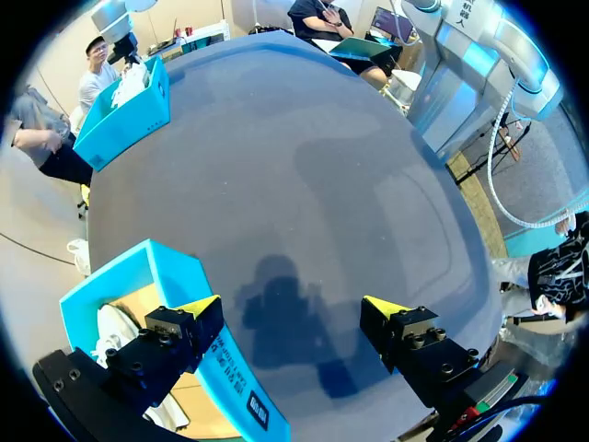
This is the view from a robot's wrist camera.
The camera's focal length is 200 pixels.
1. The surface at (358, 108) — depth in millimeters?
450
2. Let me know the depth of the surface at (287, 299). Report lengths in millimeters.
297
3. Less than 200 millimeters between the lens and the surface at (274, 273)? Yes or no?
no
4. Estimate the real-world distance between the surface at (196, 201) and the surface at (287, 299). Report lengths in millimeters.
247
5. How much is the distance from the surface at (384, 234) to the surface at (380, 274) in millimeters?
77
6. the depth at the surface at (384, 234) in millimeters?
340
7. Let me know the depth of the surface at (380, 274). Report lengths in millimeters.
316
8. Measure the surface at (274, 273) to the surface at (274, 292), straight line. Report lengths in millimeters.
32
